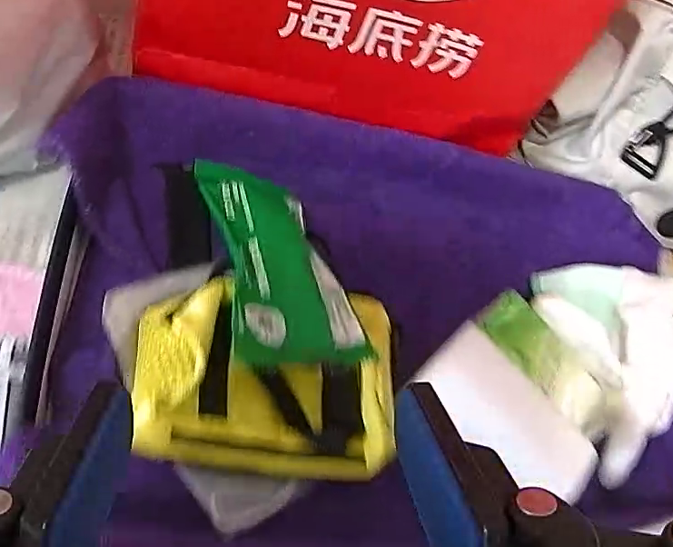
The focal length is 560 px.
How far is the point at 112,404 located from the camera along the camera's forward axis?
9.9 centimetres

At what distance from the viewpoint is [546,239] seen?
0.334m

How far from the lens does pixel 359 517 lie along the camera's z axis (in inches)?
8.43

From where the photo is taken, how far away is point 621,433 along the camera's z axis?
0.844 feet

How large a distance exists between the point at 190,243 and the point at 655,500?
27.6 centimetres

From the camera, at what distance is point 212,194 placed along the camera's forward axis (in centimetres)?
24.4

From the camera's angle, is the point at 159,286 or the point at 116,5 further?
the point at 116,5

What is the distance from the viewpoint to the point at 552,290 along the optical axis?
30.1 centimetres

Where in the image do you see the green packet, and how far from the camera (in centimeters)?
[282, 275], 22.1 centimeters

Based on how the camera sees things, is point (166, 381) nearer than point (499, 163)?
Yes

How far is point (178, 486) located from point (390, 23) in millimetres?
216

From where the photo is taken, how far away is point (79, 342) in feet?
0.655

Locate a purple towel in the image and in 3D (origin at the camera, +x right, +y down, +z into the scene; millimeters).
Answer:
(455, 203), at (69, -40, 317)

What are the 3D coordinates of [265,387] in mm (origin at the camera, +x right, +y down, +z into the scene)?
(-27, 44, 210)

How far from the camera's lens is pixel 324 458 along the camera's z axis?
0.206 m

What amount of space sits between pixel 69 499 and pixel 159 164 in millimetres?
216

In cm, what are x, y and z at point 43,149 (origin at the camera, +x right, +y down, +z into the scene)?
(-12.3, -5.2, 20.9)

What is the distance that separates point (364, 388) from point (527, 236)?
6.81 inches

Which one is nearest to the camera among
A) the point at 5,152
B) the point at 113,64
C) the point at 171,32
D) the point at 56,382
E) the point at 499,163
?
the point at 56,382

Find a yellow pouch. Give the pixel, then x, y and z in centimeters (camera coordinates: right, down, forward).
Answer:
[264, 393], at (-2.7, 4.6, 20.9)
